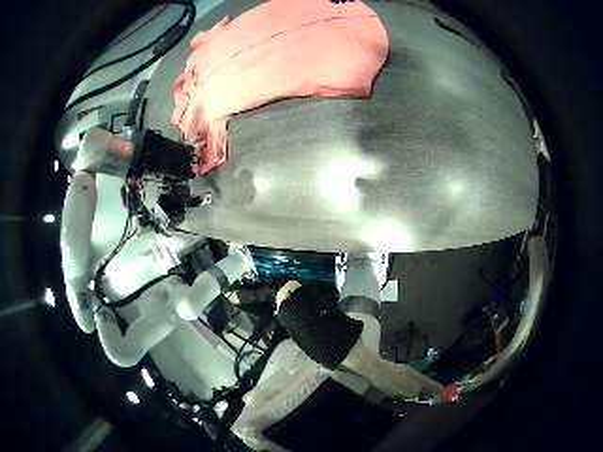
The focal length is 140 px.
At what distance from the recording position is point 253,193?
31.7 cm

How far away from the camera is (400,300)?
3.444ft

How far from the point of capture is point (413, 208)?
192 millimetres

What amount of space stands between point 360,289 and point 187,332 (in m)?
4.761

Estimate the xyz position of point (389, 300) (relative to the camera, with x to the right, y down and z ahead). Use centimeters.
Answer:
(88.9, 74.9, 110.3)

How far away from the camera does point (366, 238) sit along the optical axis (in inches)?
9.69

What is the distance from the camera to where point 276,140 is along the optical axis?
0.820ft

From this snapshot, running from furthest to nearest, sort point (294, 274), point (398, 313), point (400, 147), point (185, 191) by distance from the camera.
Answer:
point (398, 313)
point (294, 274)
point (185, 191)
point (400, 147)

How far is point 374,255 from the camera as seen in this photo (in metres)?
0.329

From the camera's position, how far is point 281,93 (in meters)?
0.192

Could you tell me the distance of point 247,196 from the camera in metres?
0.328

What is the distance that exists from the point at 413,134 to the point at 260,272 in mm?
610

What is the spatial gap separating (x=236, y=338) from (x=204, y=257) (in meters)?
3.783

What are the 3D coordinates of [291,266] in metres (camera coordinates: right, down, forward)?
(-0.018, 0.150, 0.471)

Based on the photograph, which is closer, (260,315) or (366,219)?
(366,219)

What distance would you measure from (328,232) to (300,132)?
0.636 ft

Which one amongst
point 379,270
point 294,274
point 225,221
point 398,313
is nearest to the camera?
point 379,270

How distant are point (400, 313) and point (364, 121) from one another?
1.728 m

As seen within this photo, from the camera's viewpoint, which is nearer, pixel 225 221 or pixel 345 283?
pixel 345 283

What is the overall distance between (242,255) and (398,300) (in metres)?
1.436

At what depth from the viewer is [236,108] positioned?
0.235 meters

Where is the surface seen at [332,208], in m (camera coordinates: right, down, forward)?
(0.066, -0.026, 0.254)

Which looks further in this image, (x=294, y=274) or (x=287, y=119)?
(x=294, y=274)
